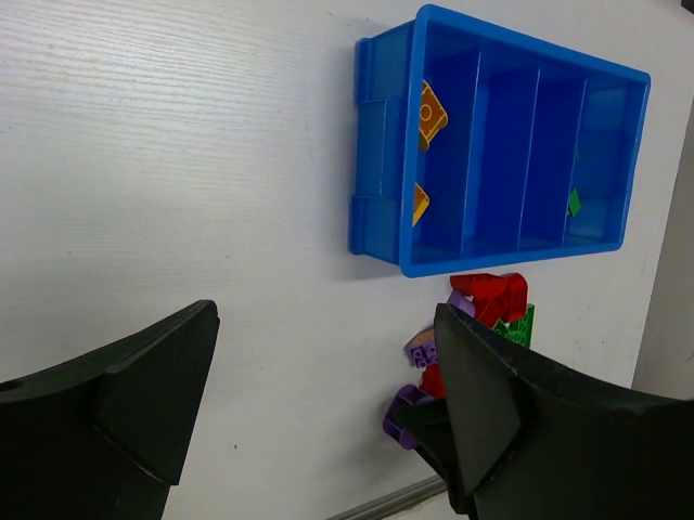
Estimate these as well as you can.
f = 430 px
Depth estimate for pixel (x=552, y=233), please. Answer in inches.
Roughly 19.3 inches.
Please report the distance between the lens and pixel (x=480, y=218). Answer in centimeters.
Estimated at 47.4 centimeters.
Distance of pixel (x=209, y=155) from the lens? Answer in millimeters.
I'd estimate 321 millimeters.
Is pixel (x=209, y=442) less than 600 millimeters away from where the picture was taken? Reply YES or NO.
YES.
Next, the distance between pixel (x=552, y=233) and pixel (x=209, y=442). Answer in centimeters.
Estimated: 42.4 centimeters.
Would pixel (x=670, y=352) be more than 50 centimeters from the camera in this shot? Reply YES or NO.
YES.
